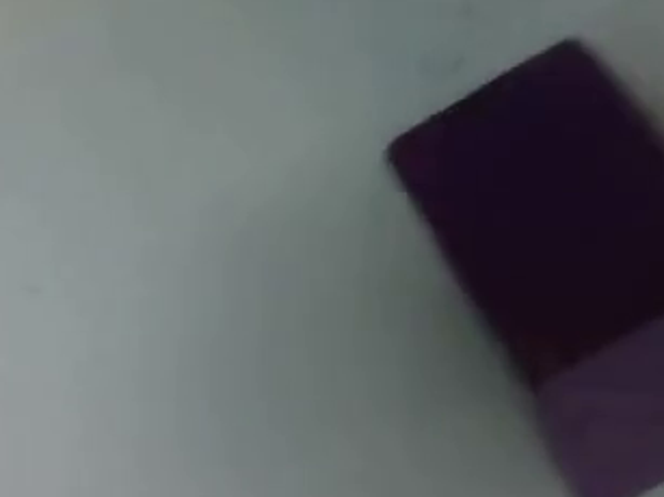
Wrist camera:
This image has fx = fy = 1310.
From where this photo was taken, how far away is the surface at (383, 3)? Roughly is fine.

Approximately 18 cm.

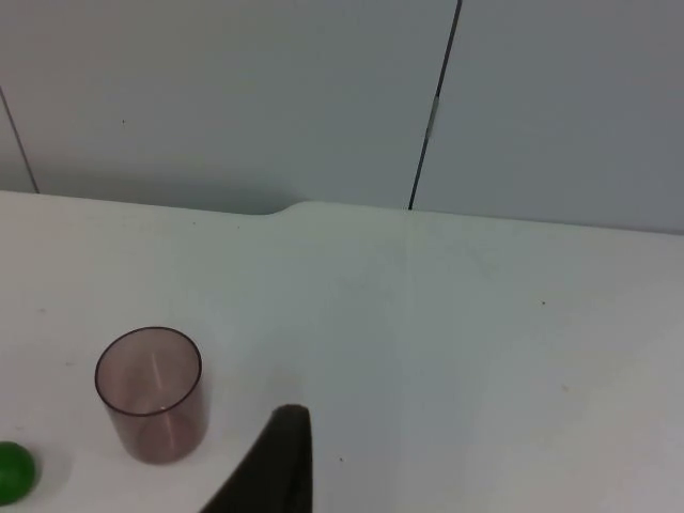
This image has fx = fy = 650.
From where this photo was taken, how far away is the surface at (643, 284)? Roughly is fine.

Approximately 68 cm.

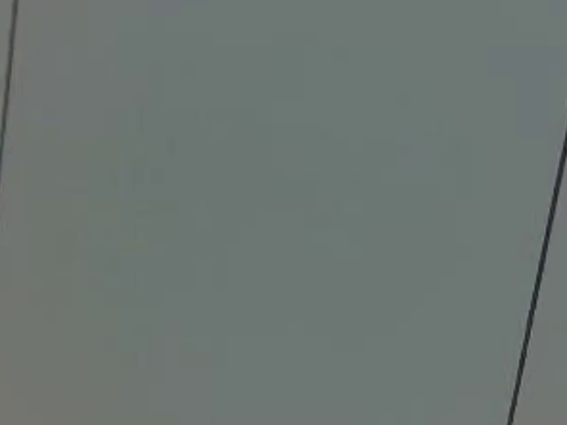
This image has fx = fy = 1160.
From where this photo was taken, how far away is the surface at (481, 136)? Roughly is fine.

Approximately 83 cm.

